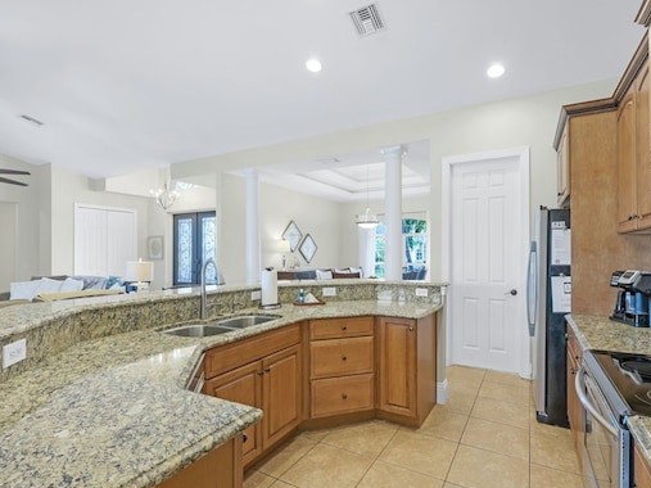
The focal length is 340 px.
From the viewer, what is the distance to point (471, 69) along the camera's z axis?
3.01m

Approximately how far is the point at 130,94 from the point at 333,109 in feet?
7.68

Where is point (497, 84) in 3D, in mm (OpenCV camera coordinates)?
(1664, -1531, 3131)

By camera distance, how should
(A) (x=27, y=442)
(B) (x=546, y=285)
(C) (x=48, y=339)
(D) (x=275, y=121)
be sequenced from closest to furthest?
(A) (x=27, y=442)
(C) (x=48, y=339)
(B) (x=546, y=285)
(D) (x=275, y=121)

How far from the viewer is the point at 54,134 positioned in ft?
18.9

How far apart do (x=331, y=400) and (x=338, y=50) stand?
114 inches

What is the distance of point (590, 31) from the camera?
2474 mm

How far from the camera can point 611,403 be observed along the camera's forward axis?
39.1 inches

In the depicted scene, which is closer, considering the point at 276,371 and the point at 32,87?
the point at 276,371

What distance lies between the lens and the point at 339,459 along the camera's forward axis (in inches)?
84.6

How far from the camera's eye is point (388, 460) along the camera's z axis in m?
2.10

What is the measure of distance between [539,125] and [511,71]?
2.00 ft

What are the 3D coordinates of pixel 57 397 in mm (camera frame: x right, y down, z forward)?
(-813, 473, 1125)

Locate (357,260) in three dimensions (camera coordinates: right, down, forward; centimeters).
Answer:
(99, 47, 975)

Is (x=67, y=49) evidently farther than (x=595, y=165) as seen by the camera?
Yes

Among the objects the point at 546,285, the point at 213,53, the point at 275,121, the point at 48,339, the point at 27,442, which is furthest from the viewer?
the point at 275,121

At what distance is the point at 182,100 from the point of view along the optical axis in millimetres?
4214

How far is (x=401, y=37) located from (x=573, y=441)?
3225 millimetres

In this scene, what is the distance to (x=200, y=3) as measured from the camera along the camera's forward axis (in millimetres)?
2741

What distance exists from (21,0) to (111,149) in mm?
3243

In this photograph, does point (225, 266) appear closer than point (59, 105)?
No

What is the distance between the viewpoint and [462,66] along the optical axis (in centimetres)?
298

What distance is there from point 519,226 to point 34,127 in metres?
6.88
